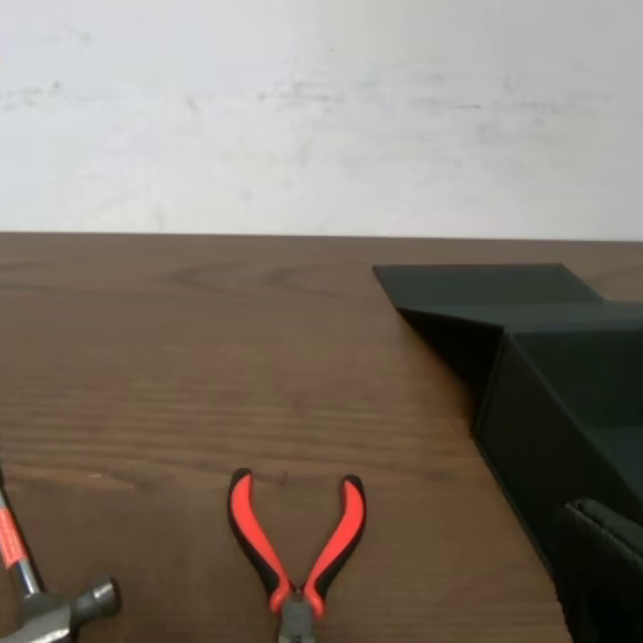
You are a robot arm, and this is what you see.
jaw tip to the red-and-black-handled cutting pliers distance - 18 centimeters
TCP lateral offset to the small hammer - 9 centimeters left
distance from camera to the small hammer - 24 centimeters
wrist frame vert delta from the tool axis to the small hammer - 14 centimeters down
